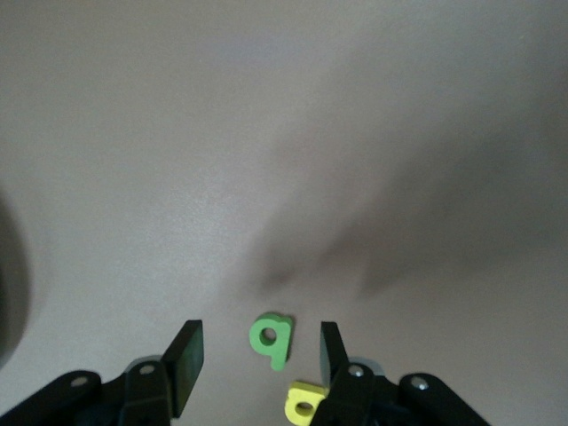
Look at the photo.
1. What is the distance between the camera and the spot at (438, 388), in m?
About 0.103 m.
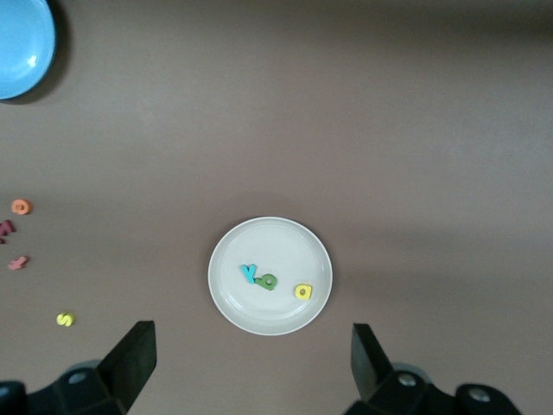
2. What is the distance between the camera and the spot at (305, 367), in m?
About 0.580 m.
